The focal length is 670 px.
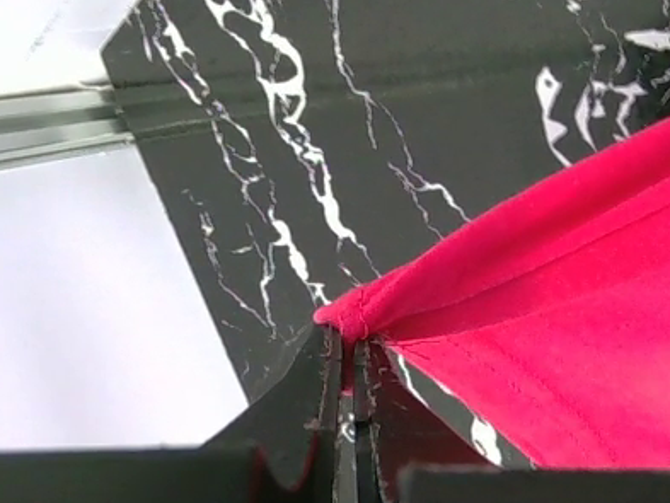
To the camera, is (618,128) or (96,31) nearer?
(618,128)

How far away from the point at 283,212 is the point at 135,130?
4.53 inches

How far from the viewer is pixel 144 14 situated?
327 millimetres

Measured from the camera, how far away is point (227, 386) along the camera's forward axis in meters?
0.367

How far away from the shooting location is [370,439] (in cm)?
8.5

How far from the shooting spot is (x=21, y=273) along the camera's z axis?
35.5cm

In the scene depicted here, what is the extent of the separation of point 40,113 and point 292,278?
178 mm

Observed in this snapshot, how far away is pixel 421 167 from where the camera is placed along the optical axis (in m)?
0.241

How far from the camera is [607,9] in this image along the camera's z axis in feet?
0.600

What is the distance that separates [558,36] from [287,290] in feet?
0.546

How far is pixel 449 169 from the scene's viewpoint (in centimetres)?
23.3

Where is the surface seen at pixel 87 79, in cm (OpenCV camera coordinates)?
(-13.8, -9.6, 37.6)

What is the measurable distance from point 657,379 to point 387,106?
12.9cm

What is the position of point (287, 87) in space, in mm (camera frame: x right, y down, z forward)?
(-19, -67, 275)

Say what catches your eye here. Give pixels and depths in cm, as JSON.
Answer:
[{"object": "cloth", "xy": [665, 287], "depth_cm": 17.6}]

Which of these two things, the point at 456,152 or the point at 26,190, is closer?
the point at 456,152

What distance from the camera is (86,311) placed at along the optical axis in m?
0.371

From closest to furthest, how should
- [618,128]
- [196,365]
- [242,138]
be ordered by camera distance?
1. [618,128]
2. [242,138]
3. [196,365]
